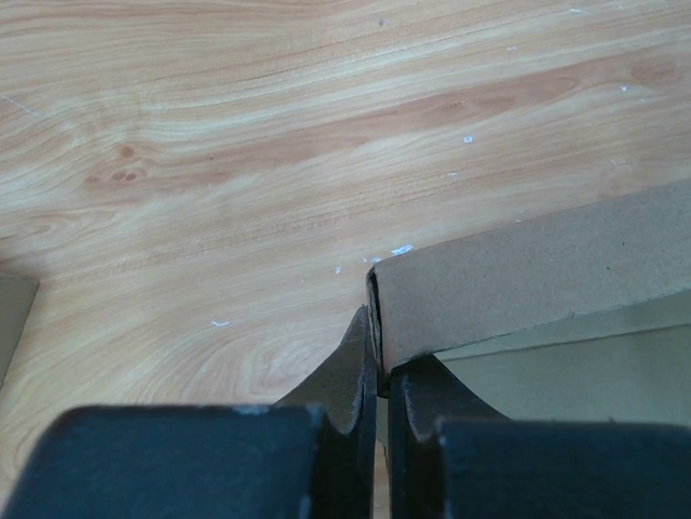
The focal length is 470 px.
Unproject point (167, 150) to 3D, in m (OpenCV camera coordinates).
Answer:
(-0.075, -0.046, 0.207)

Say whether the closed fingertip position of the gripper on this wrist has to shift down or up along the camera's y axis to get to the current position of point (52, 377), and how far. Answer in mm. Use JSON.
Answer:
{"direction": "down", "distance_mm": 29}

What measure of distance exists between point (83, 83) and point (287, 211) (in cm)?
11.0

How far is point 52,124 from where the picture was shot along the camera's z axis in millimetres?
216

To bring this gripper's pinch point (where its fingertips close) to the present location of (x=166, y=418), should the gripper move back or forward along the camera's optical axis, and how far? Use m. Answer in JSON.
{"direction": "back", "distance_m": 0.114}

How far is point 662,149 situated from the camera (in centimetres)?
17.9

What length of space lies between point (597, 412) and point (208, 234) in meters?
0.17

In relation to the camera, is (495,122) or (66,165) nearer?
(495,122)

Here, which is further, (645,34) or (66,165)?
(66,165)

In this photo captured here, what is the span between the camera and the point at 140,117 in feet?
0.69

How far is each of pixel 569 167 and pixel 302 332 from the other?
0.13 m

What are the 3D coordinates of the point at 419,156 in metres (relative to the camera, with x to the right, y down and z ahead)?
(0.031, -0.043, 0.192)

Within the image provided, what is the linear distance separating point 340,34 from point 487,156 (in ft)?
0.27

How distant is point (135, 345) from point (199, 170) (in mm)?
76

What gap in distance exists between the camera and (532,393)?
17.1 cm

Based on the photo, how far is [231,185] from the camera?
0.658 ft

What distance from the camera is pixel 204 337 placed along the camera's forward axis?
7.60 inches

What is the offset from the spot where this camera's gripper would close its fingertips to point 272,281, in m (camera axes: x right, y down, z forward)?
(-0.042, -0.010, 0.044)

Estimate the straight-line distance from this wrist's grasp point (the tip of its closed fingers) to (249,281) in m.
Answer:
0.07

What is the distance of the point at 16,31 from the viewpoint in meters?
0.22

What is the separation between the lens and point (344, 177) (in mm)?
195

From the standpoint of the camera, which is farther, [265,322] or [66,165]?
[66,165]

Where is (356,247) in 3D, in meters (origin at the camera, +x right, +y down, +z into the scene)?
(0.005, -0.005, 0.190)

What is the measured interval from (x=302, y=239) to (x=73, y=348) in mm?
104

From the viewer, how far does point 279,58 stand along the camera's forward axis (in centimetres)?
20.6
